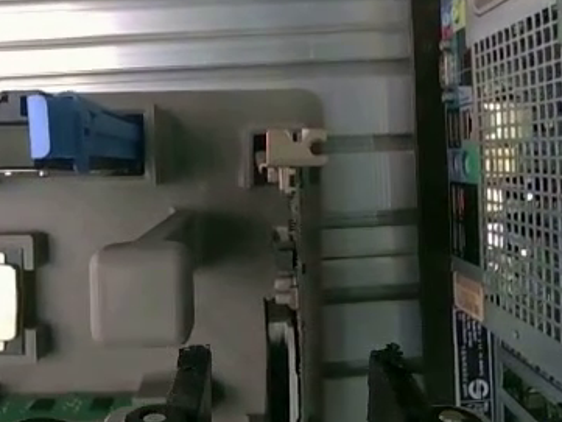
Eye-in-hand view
Between the surface at (150,119) and the surface at (66,344), the one more in the foreground is the surface at (150,119).
The camera sees the surface at (237,100) at a depth of 31.3 centimeters.
Relative to the camera, the surface at (72,61) sits at a depth of 31.4 centimeters.
The depth of the surface at (61,63) is 31.3 centimeters.
The surface at (326,229) and the surface at (61,63) sit about 16.4 centimeters from each other.
The depth of the surface at (330,154) is 32.4 centimeters.
Along the camera's viewing axis, the surface at (326,229) is 32.7 centimeters out.
